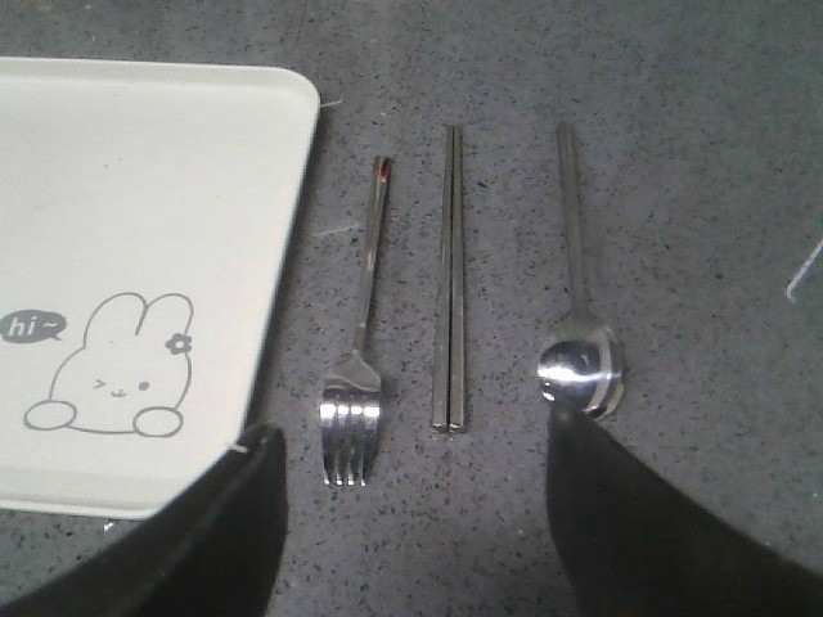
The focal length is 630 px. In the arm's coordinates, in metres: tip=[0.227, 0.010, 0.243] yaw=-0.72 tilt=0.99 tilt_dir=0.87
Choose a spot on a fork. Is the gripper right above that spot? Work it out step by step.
Fork: pixel (352, 388)
Spot straight below the gripper: (441, 609)
Gap right in the picture ≈ -0.033 m
Gap up in the picture ≈ 0.084 m
Picture right, in the arm's axes = (cos(yaw), sin(yaw)) = (cos(-0.72), sin(-0.72)) = (0.752, -0.659)
Picture up, in the arm's axes = (-sin(yaw), cos(yaw)) = (0.659, 0.752)
Move = gap right × picture right + gap up × picture up = -0.033 × (0.752, -0.659) + 0.084 × (0.659, 0.752) = (0.031, 0.085) m
New position = tip + move = (0.227, 0.010) + (0.031, 0.085) = (0.258, 0.095) m
Distance to move = √(0.031² + 0.085²) = 0.090 m
Lined up (within 0.02 m)? 0.090 ≥ 0.02, so no
